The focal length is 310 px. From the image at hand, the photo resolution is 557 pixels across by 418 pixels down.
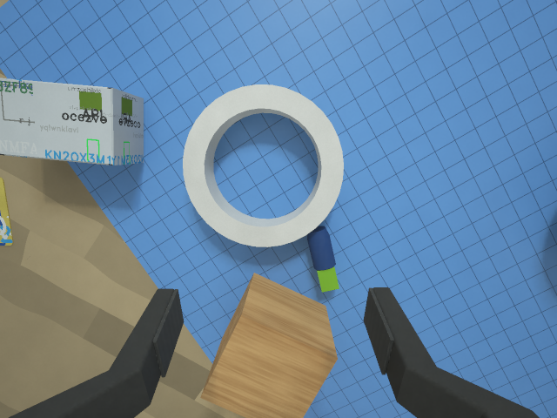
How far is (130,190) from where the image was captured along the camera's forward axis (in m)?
0.228

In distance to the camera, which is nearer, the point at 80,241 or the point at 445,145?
the point at 445,145

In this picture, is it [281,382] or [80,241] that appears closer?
[281,382]

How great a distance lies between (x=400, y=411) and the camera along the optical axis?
25.6cm

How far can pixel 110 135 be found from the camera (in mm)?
182

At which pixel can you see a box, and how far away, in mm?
(70, 123), 181 mm

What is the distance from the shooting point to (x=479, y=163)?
0.215 meters

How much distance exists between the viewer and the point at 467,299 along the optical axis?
234 millimetres

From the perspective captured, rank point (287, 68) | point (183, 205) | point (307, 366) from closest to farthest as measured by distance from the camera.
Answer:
point (307, 366)
point (287, 68)
point (183, 205)

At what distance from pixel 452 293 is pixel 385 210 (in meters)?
0.085

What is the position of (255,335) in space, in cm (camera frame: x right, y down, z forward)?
(-1.3, 7.4, 17.8)

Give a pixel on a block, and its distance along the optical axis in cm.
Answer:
(271, 353), 18.0 cm

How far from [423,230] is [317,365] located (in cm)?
12.2

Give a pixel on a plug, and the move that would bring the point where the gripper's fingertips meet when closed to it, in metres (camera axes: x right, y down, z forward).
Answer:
(323,258), offset (0.033, 0.003, 0.112)

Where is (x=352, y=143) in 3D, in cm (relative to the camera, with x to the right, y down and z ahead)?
(5.2, -4.6, 21.6)

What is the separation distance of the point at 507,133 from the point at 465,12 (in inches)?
3.33

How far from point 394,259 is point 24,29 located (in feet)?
1.010

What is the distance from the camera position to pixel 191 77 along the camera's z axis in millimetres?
211

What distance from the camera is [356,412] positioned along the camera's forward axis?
25.7 cm

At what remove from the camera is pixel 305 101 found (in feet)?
0.619
